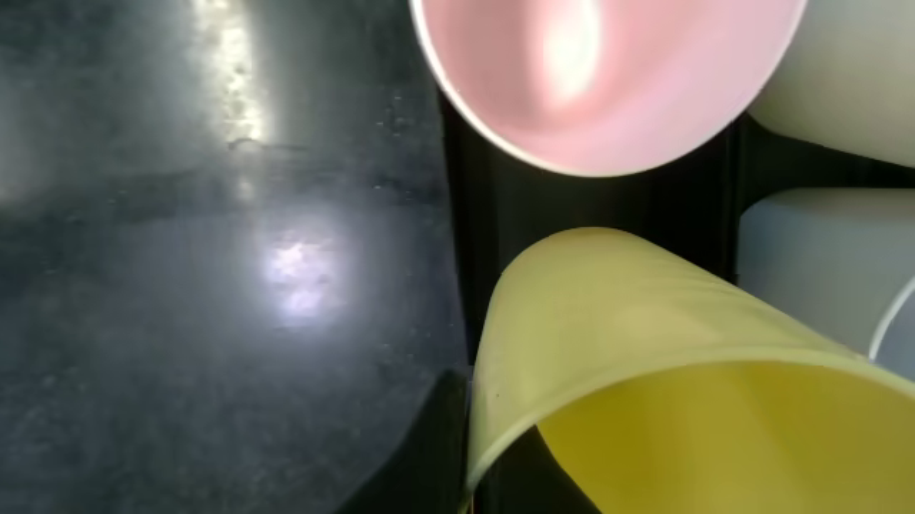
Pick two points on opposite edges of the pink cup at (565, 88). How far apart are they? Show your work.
Actual size ~ 6.4 cm
Edge pixels: (443, 88), (759, 88)
Apparent size = 759 - 443 = 316 px
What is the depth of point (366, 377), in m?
0.19
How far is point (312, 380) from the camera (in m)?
0.19
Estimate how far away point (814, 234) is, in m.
0.14
